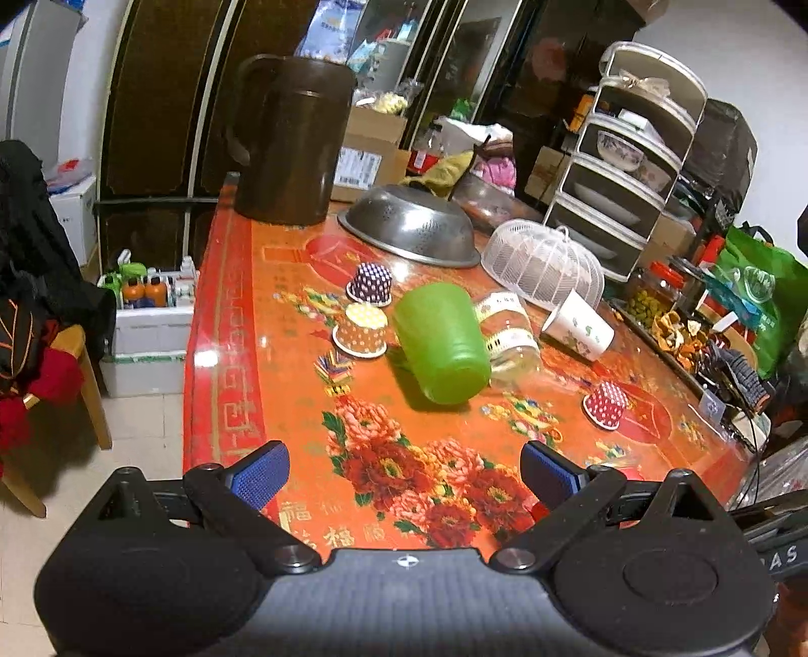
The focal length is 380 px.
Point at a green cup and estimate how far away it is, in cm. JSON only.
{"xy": [442, 341], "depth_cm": 27.4}
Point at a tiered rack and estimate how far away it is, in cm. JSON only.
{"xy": [632, 162], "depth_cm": 55.3}
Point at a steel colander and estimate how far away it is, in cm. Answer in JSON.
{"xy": [412, 233], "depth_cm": 54.1}
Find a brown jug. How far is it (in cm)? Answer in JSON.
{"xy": [293, 142], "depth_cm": 44.8}
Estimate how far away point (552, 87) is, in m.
1.129
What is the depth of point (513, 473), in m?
0.267
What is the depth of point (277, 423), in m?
0.237
